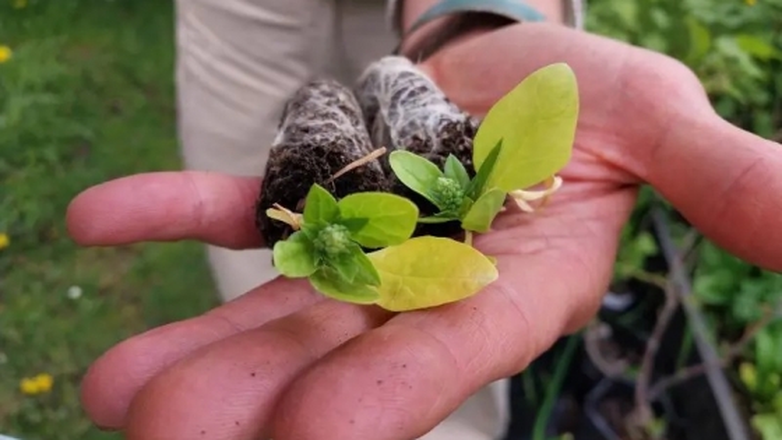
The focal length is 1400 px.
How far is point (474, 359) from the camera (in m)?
0.298
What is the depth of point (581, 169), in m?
0.357
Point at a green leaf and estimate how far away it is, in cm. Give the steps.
Location: (531, 129)
Edges: (496, 186), (569, 66)
Span in pixels = √((569 - 496)² + (186 - 66)²) = 140 px
True span ≈ 3.2 cm
Depth = focal length × true span / span in pixels = 1400 × 3.2 / 140 = 32.0 cm
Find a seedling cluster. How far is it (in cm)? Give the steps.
Location: (425, 169)
Edges: (274, 256), (576, 105)
Span in pixels = √((576 - 274)² + (256 - 105)²) = 338 px
True span ≈ 7.6 cm
Depth = focal length × true span / span in pixels = 1400 × 7.6 / 338 = 31.5 cm
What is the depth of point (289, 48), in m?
0.442
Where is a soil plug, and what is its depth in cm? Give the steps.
Location: (316, 154)
Edges: (266, 242), (352, 94)
Span in pixels = √((352 - 266)² + (242 - 94)²) = 171 px
True span ≈ 4.0 cm
Depth = focal length × true span / span in pixels = 1400 × 4.0 / 171 = 32.7 cm
